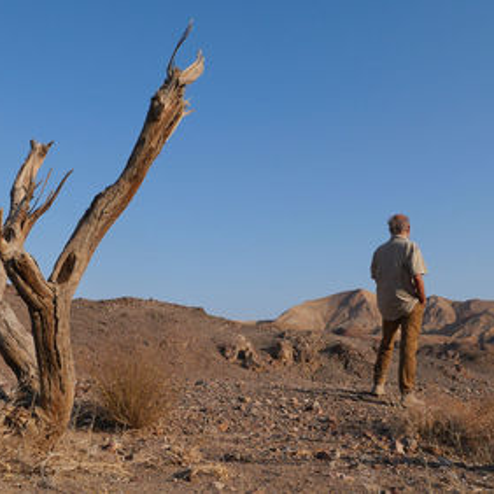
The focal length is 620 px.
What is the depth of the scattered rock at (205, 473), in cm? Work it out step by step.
Opposite edges: (174, 474), (230, 473)
True span ~ 35.2 cm
Apparent span = sqrt((230 - 174)**2 + (474 - 473)**2) = 56 px
Distance from the camera = focal length * true span / apparent span = 620 * 35.2 / 56 = 389.7 cm
